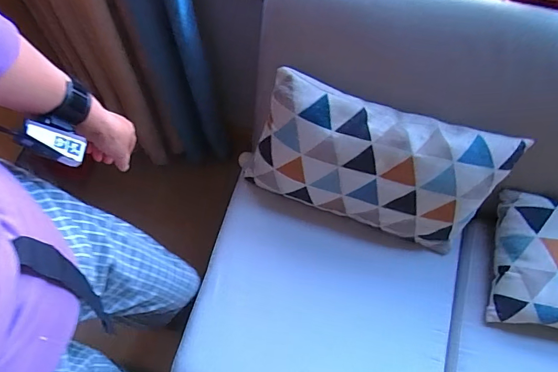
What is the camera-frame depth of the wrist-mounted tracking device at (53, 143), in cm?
44.8
